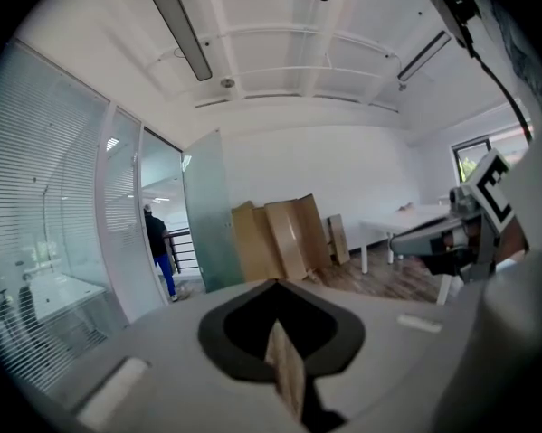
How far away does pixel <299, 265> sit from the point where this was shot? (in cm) 180.3 centimetres
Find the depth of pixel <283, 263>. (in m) 1.723 metres
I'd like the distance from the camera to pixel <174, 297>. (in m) 1.586 metres
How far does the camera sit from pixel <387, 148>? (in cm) 212.4 centimetres
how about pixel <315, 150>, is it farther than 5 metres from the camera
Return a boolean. false
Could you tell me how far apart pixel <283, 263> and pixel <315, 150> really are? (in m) 1.861 metres
